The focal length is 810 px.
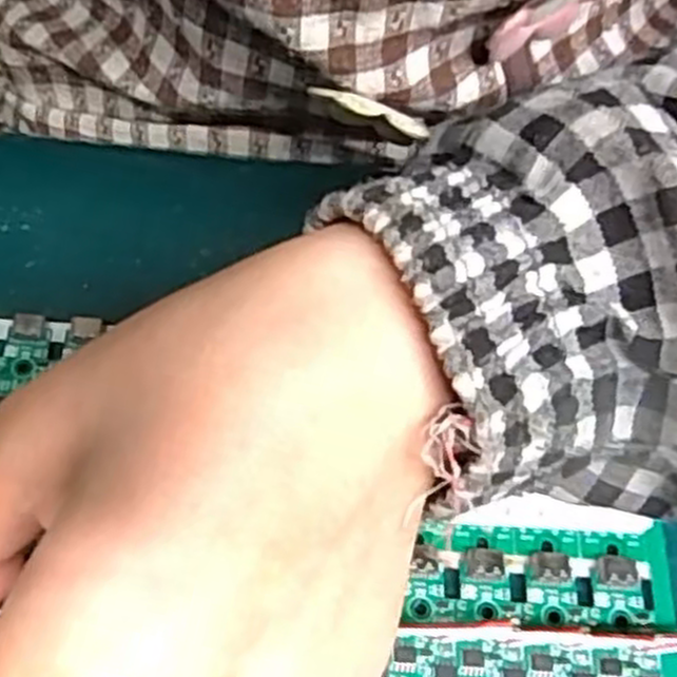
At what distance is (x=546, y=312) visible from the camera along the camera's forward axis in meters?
0.151

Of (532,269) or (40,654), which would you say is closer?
(40,654)

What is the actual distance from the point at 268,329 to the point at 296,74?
0.123m

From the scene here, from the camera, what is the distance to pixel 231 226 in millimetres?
251

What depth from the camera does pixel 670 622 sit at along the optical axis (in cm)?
20.0

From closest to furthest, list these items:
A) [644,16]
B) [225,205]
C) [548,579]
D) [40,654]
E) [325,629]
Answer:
[40,654] < [325,629] < [548,579] < [225,205] < [644,16]

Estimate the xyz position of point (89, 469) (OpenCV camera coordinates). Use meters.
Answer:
(-0.042, 0.022, 0.130)

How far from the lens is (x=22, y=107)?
11.73 inches

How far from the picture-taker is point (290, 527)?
0.434 ft

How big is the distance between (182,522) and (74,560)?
18mm

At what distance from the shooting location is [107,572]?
0.384 feet

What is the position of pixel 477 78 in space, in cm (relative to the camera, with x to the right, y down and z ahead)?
(3.6, -6.8, 24.4)

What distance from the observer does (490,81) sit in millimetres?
248

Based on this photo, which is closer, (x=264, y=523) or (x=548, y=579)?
(x=264, y=523)

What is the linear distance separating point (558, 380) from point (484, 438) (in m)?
0.018

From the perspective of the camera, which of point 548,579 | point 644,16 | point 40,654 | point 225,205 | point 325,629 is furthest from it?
point 644,16

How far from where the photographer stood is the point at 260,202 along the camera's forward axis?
257mm

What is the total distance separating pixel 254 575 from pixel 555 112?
96mm

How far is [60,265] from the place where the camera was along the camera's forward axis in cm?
23.6

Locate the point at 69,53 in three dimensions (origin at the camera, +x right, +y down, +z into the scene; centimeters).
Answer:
(-8.6, -8.8, 26.6)

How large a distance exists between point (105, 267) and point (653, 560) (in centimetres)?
16.7

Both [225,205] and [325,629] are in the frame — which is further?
[225,205]

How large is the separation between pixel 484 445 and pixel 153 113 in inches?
7.30
